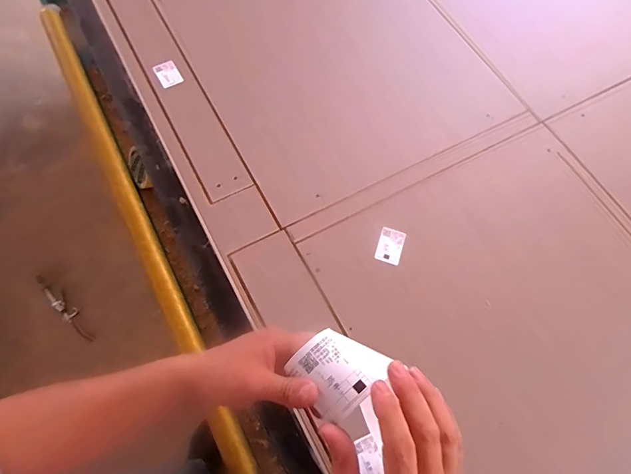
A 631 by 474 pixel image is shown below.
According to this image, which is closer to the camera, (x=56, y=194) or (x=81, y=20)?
(x=81, y=20)

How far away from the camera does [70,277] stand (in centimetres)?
157.5

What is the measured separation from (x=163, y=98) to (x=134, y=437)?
0.67 meters

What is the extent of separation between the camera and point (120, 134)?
1017 millimetres

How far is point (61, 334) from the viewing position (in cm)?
153.1

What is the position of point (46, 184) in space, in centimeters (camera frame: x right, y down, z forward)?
(-119.8, -23.3, 175.6)

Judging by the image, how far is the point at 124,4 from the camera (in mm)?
898

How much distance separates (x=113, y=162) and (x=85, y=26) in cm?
43.3

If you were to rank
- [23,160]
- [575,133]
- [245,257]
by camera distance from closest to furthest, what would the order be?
1. [245,257]
2. [575,133]
3. [23,160]

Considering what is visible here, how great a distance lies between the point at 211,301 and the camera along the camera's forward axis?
0.66 meters

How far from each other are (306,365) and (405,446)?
0.10 metres

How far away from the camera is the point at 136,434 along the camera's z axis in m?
0.35

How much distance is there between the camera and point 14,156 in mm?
1852

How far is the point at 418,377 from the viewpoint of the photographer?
31.0 cm

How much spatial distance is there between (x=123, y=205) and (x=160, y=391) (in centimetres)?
48.0

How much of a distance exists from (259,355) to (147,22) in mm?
834

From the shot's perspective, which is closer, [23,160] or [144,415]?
[144,415]

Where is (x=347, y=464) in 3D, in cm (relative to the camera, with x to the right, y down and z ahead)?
(2.4, 17.0, 29.5)

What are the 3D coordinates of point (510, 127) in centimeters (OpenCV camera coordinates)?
(39.0, -21.9, 78.6)

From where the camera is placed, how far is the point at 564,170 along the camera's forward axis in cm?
77.3

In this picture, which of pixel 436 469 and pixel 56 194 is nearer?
pixel 436 469

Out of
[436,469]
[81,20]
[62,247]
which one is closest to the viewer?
[436,469]

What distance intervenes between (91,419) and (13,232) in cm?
169.6
